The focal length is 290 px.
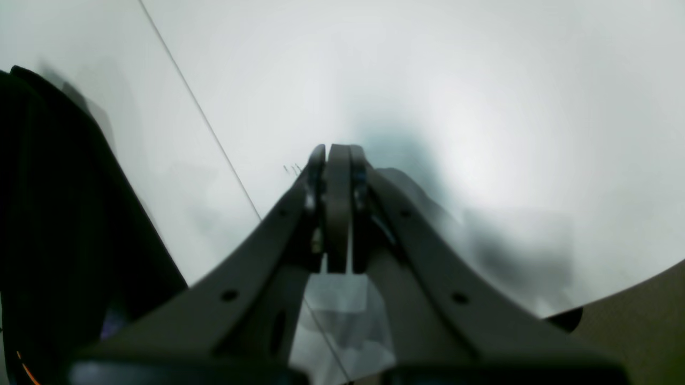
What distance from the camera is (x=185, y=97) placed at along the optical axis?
6.81 inches

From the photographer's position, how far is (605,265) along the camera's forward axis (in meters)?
0.129

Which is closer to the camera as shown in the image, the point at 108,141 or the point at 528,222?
the point at 528,222

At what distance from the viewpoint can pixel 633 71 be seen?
11.7 centimetres

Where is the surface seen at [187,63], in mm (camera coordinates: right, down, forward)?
(-90, -75, 170)

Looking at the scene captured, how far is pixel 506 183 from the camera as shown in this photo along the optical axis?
5.32 inches

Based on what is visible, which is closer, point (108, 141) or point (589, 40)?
point (589, 40)

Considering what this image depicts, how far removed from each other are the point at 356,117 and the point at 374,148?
18mm

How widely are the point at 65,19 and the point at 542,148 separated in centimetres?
30.1

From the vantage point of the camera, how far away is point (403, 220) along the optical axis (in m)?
0.080

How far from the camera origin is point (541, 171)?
131 mm

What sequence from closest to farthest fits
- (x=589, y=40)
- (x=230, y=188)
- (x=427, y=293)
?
1. (x=427, y=293)
2. (x=589, y=40)
3. (x=230, y=188)

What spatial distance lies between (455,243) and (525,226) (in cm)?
3.2

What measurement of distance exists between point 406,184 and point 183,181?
135 millimetres

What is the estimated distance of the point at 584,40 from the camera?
0.395 feet

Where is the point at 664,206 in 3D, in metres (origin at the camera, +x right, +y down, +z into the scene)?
(0.134, 0.006, 0.120)

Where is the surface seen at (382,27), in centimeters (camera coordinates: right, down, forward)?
(1.9, -8.0, 14.0)

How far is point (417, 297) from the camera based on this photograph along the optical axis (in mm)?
64

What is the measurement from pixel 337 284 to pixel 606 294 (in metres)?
0.127

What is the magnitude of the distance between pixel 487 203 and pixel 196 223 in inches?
6.53

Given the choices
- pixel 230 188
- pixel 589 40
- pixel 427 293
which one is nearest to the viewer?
pixel 427 293

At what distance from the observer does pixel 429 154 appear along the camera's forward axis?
5.60 inches
